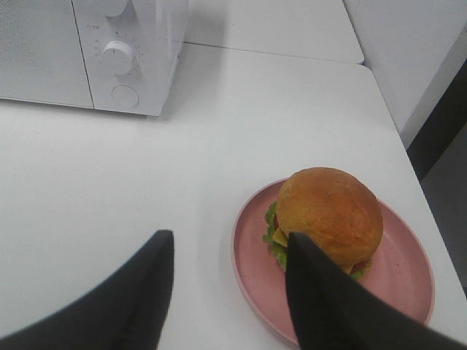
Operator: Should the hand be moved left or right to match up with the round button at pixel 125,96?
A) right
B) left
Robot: B
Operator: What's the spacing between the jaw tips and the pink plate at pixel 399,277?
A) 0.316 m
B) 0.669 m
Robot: A
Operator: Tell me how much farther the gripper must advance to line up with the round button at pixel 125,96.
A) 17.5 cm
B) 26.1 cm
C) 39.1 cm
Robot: C
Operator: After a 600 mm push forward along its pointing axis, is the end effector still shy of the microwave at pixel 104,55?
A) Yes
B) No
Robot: B
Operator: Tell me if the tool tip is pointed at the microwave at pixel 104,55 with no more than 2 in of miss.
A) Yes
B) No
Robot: B
